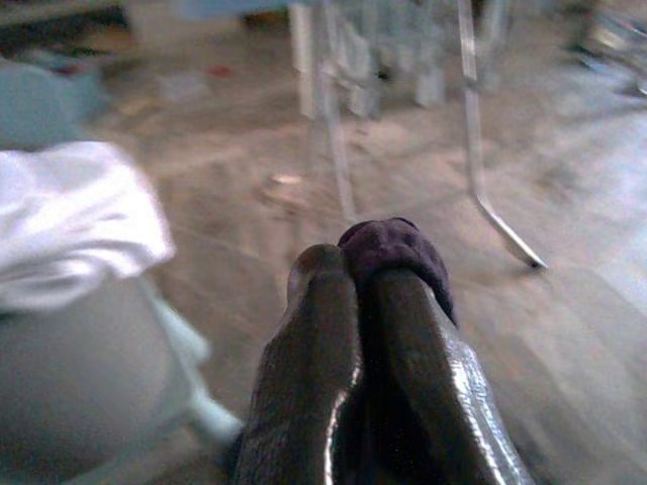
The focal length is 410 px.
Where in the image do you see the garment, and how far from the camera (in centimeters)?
(394, 254), 8.0 centimeters

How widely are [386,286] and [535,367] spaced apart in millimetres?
880

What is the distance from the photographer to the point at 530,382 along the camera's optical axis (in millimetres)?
802

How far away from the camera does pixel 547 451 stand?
0.728 metres

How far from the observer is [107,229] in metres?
0.310

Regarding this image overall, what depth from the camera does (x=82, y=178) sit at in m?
0.342

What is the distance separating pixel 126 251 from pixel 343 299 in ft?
0.974

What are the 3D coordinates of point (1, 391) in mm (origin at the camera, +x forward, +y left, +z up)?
(322, 256, -117)

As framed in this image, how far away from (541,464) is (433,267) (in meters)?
0.816

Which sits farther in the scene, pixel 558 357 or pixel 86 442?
pixel 558 357

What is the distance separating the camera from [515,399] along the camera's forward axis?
785mm

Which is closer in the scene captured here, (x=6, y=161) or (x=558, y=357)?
(x=6, y=161)

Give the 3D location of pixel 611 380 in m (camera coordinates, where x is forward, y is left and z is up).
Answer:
(0.795, -0.549, -0.268)

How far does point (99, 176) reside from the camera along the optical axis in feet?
1.134

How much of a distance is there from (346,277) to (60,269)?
28.7 centimetres

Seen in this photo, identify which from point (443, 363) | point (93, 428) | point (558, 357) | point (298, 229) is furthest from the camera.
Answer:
point (298, 229)

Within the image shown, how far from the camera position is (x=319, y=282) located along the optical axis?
6.9 cm

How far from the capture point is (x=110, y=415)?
0.454 meters
